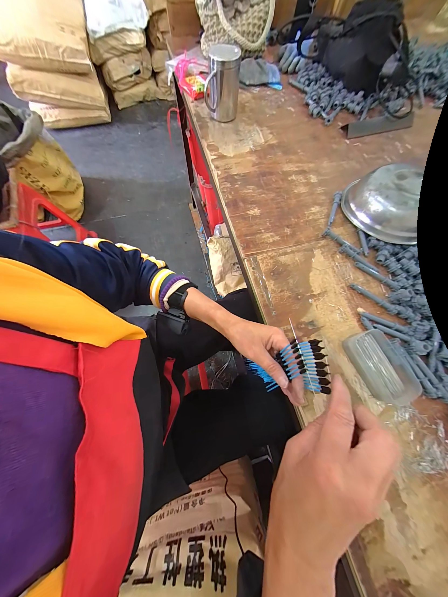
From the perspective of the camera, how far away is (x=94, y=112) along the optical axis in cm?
170.0

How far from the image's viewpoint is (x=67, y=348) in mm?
183

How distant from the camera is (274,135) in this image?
0.544m

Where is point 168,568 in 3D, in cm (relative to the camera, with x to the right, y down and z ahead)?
(-12.8, 62.7, 43.6)

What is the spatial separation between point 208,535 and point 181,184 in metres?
1.893

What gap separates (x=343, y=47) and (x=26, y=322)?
3.335ft

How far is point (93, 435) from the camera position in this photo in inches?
6.78

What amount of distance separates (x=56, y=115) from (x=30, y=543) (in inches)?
110.79

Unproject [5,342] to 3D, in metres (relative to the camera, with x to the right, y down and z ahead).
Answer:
(-0.172, 0.035, 0.147)

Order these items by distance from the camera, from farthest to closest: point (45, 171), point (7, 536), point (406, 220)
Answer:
point (45, 171), point (406, 220), point (7, 536)

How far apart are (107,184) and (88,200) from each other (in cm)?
20.6

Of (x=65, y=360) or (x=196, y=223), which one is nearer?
(x=65, y=360)

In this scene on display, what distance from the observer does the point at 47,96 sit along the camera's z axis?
1.574m

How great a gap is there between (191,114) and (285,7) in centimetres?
59.9

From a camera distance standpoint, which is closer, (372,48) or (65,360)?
(65,360)

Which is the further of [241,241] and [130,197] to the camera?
[130,197]

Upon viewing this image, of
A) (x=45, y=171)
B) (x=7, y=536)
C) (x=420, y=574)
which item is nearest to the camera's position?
(x=7, y=536)

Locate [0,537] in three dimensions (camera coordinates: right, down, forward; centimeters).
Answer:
(-13.0, 13.9, 10.9)

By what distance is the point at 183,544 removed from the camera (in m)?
0.480

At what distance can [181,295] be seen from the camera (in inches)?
13.11

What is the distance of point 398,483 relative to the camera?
300mm

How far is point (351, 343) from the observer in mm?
342

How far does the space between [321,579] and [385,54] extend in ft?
3.467
